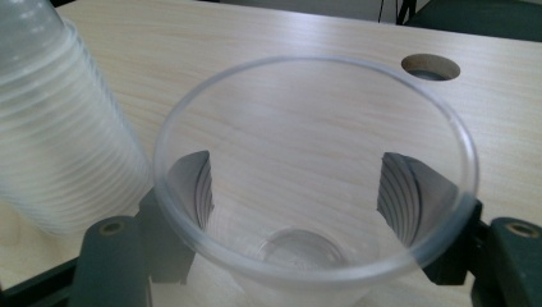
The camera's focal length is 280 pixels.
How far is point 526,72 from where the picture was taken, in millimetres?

239 millimetres

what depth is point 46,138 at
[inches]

4.4 inches

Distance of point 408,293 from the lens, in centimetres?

12.4 centimetres

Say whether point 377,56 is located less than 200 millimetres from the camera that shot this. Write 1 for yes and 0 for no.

0

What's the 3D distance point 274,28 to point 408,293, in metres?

0.305 metres

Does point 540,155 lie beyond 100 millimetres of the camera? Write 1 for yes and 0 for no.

1

